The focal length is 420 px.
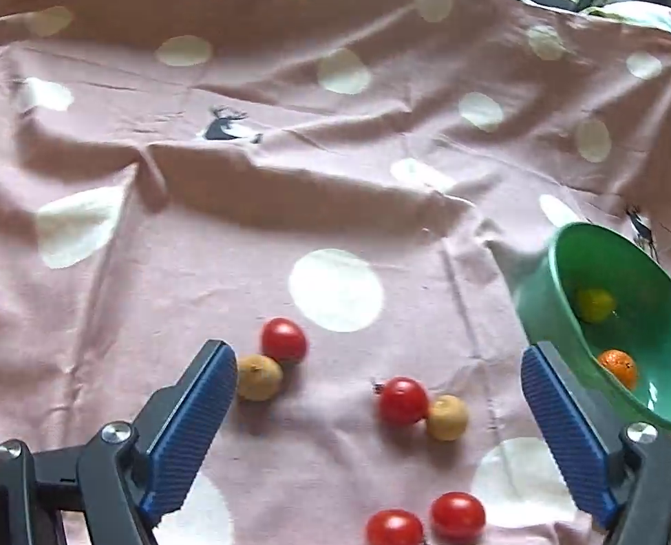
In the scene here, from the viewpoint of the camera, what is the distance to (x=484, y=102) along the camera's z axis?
52.8cm

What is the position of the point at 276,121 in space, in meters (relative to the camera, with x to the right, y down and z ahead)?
(-0.062, -0.150, 0.403)

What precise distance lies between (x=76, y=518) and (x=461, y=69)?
62.6cm

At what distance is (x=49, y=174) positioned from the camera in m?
0.258

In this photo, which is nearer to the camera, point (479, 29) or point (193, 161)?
point (193, 161)

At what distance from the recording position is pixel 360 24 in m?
0.484

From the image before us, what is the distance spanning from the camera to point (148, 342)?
227 mm

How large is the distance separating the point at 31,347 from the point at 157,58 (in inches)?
14.48

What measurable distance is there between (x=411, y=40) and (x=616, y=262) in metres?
0.387

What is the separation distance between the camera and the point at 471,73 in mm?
530

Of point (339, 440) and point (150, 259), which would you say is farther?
point (150, 259)

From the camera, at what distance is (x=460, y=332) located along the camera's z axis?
0.287 meters

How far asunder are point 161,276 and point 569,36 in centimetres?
69.0

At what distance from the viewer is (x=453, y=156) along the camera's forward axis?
46.9 cm

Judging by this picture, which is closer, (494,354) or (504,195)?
(494,354)

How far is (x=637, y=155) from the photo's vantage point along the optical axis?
0.526 m

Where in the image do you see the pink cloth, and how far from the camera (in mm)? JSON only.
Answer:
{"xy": [246, 171], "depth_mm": 304}

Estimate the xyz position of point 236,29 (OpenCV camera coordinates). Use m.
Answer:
(-0.133, -0.300, 0.460)
